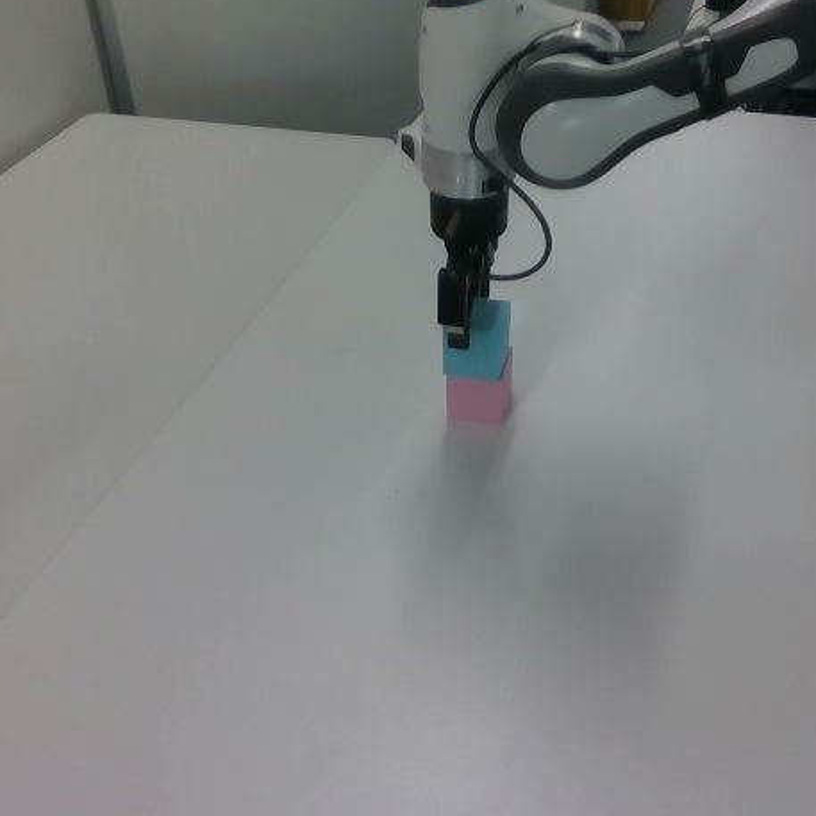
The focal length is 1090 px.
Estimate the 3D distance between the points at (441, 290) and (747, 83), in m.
0.332
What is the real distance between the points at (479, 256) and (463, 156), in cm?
12.5
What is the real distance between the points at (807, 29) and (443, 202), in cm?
34.3
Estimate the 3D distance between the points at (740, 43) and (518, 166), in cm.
18.6
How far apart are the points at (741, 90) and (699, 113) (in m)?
0.034
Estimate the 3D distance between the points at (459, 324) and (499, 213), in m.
0.110
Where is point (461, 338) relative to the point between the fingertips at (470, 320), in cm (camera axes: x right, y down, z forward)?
-1.4, 2.1, -5.4
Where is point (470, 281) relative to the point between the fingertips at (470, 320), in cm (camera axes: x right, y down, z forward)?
-0.6, -3.4, -6.5
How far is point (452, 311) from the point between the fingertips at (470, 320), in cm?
7.6
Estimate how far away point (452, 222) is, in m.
1.014
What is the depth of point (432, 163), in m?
0.980
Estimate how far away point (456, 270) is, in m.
1.021
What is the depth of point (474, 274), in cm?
105.7
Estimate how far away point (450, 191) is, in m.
0.985
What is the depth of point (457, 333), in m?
1.071
